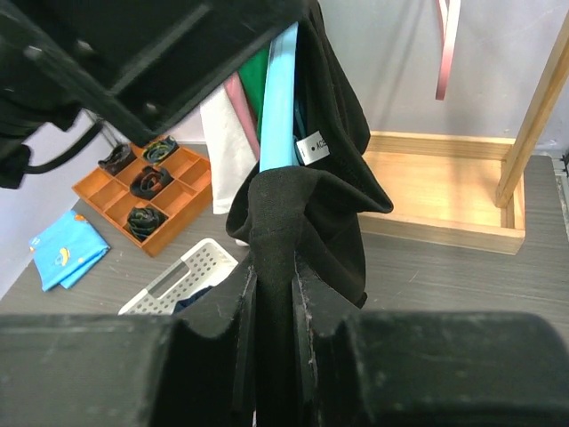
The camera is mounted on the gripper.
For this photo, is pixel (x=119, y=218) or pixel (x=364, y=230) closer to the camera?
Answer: Pixel (x=364, y=230).
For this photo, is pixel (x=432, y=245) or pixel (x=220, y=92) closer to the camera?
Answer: Pixel (x=220, y=92).
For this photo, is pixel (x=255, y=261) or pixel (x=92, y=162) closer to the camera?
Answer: Pixel (x=255, y=261).
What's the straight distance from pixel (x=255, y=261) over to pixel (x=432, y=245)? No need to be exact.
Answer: 59 cm.
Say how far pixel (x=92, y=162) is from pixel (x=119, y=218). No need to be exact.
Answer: 34 cm.
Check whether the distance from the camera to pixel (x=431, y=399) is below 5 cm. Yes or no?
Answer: Yes.
